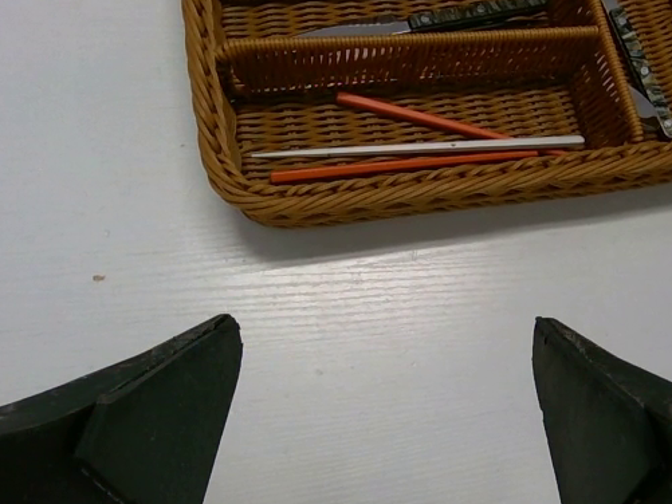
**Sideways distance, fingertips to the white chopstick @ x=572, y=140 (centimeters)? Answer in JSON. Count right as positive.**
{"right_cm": 12.8}

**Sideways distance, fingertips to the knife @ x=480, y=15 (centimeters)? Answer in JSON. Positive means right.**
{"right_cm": 6.2}

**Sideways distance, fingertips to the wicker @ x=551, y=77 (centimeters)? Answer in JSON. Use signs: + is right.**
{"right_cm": 11.7}

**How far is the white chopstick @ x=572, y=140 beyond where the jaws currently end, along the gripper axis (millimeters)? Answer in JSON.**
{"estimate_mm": 237}

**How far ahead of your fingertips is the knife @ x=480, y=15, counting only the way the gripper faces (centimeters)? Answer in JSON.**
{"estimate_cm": 32.0}

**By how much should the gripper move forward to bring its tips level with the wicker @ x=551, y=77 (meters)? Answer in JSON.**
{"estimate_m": 0.288}

